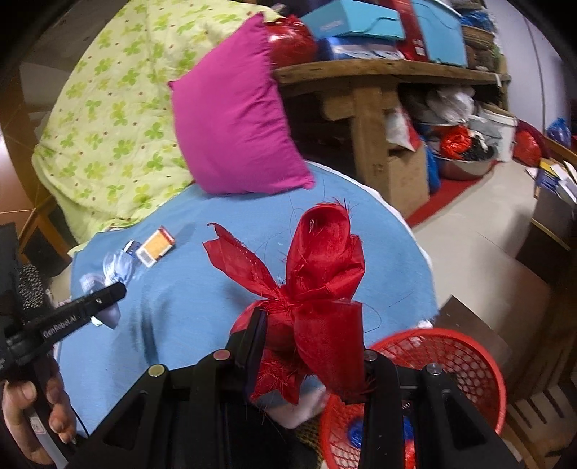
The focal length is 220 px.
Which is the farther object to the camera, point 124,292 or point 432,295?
point 432,295

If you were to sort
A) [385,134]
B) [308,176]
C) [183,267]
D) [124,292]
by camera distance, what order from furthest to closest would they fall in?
[385,134]
[308,176]
[183,267]
[124,292]

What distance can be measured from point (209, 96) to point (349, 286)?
16.87 inches

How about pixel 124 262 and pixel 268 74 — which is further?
pixel 268 74

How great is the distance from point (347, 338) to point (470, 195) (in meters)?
1.236

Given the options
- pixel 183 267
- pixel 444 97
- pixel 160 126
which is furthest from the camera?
pixel 160 126

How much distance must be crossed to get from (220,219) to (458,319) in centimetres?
54.5

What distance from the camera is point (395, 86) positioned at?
455 millimetres

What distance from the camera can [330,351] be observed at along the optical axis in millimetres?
73

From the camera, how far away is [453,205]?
0.846 meters

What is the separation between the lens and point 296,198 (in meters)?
0.421

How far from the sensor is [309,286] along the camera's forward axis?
0.106 meters

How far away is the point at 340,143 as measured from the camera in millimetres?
767

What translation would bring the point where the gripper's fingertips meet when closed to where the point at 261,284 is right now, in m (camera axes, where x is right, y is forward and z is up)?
(-0.019, 0.001, 0.019)

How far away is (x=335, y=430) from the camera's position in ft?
0.694

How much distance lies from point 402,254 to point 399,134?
0.543 metres

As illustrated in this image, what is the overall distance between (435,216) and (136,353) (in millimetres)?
1113

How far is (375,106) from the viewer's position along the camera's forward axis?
46.1 cm

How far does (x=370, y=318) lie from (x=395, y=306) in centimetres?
4.3

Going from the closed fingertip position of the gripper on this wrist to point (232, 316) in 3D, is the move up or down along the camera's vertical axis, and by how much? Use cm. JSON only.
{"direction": "down", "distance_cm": 4.4}

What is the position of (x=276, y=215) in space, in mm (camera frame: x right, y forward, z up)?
(-28, 401, 71)

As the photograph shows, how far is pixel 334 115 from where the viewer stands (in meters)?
0.450

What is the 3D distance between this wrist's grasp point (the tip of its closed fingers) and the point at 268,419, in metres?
0.183

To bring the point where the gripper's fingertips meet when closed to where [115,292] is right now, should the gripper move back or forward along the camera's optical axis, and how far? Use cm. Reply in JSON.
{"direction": "forward", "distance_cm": 3.6}

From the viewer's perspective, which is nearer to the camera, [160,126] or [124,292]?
[124,292]

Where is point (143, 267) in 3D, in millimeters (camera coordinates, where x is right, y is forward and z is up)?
(-356, 446, -30)

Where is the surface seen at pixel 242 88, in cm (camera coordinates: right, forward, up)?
(-8.4, 29.3, 28.2)
